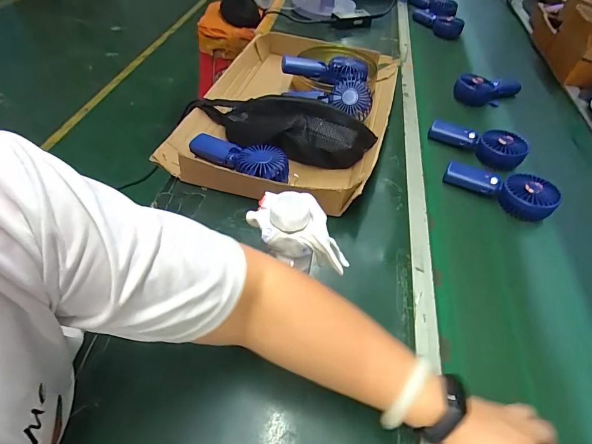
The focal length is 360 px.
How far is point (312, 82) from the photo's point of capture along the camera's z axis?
723 mm

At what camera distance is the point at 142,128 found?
1.812 metres

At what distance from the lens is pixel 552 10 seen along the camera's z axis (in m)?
1.164

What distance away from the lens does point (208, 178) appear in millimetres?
564

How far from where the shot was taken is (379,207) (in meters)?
0.585

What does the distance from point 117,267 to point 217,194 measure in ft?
1.191

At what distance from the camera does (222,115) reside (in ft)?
2.212

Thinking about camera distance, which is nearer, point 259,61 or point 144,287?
point 144,287

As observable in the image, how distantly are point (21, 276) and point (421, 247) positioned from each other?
1.609ft

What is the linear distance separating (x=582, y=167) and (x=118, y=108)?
1.904 meters

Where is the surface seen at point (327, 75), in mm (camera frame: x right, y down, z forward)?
(65, -304, 734)

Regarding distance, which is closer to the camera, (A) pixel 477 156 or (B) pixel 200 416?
(B) pixel 200 416

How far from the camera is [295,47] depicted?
0.835 metres

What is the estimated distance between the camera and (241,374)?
1.301 feet

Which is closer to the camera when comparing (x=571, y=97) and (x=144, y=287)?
(x=144, y=287)

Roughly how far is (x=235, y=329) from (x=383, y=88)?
2.325 feet

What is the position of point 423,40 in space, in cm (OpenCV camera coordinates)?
(42.1, -60.2, 117.5)

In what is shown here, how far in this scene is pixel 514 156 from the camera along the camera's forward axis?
66.2 centimetres

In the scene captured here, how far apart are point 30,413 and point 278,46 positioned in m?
0.812

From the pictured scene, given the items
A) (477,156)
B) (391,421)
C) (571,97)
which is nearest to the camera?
(391,421)

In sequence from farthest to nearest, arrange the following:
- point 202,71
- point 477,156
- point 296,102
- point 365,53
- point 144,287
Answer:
1. point 202,71
2. point 365,53
3. point 477,156
4. point 296,102
5. point 144,287

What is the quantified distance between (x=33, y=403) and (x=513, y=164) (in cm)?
76.7

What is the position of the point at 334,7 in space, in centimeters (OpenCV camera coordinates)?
(10.7, -60.1, 99.2)
